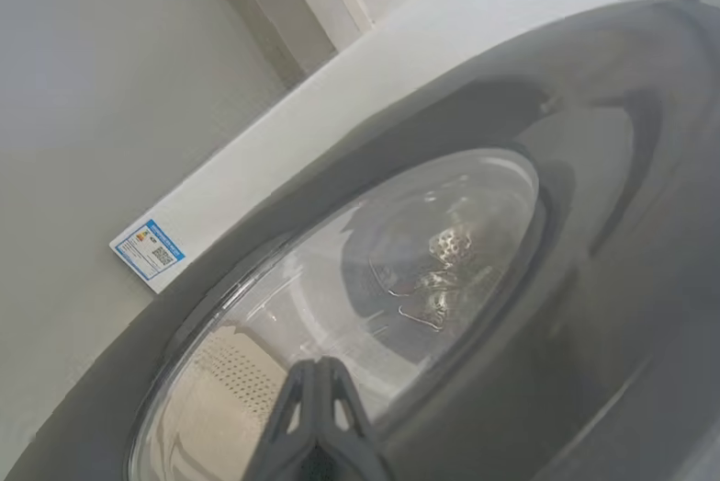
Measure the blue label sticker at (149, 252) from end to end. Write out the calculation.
Physical span ≈ 6.3 cm
Opposite edges: (132, 232), (164, 270)
Apparent span = √((164 − 132)² + (270 − 232)²) = 50 px
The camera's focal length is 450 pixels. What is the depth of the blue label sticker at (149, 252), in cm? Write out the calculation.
Depth = focal length × physical span ÷ apparent span = 450 × 6.3 ÷ 50 = 56.7 cm
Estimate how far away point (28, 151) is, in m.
0.622
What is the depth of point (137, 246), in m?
0.593
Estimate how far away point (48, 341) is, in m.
0.559
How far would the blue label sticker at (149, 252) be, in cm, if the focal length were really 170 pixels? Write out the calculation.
Depth = focal length × physical span ÷ apparent span = 170 × 6.3 ÷ 50 = 21.4 cm
